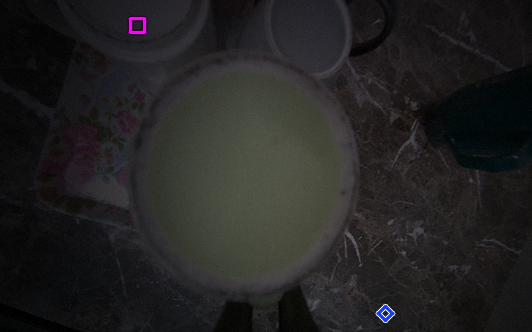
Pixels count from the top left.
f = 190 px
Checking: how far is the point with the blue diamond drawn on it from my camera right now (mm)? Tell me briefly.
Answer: About 255 mm.
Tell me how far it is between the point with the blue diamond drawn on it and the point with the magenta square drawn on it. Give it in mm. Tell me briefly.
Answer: Estimated: 386 mm.
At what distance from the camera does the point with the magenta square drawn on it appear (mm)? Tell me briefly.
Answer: Roughly 103 mm.
